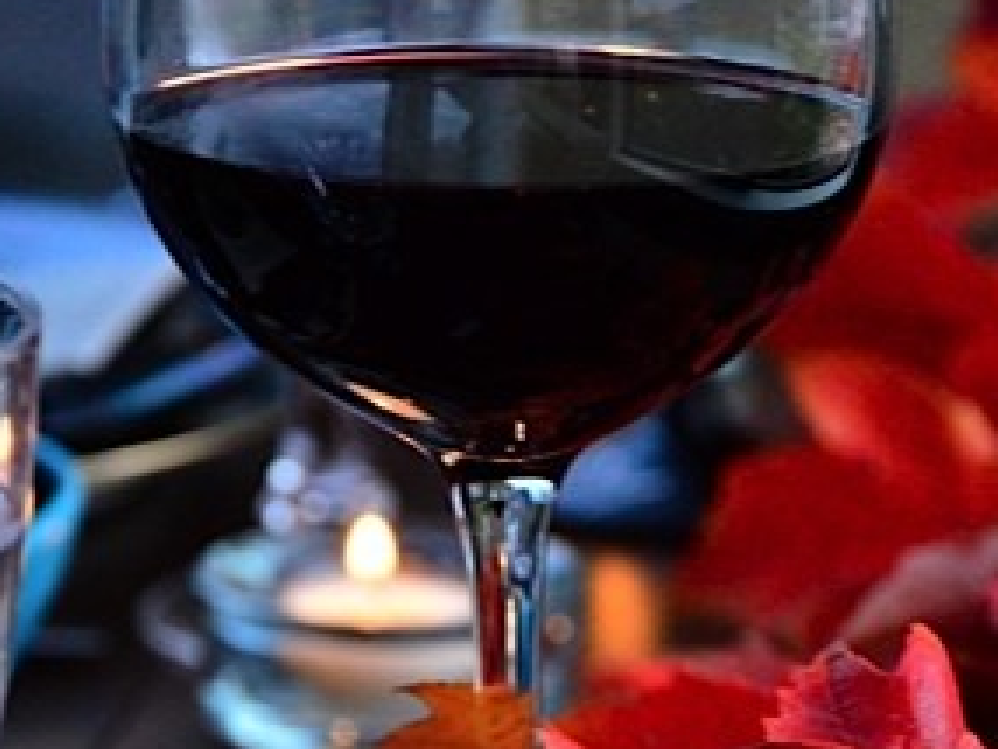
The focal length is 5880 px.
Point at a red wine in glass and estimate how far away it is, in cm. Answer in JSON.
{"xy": [495, 225], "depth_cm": 74.1}
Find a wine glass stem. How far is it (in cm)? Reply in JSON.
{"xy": [506, 666], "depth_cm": 78.1}
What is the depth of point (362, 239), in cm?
74.5
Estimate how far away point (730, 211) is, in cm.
74.9
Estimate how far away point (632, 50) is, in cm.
74.2
